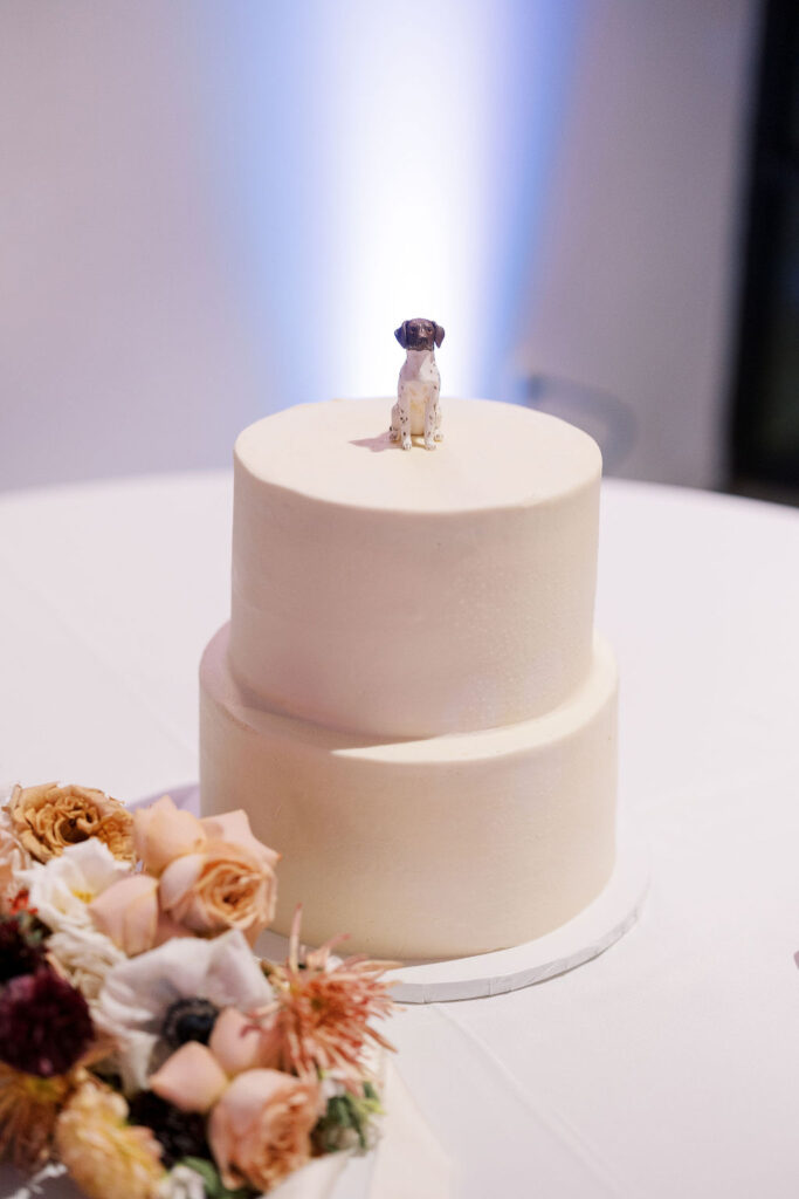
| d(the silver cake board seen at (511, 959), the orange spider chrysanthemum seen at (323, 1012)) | 0.185 meters |
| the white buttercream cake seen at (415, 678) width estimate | 0.194 meters |
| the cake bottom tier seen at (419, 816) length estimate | 0.200 meters |
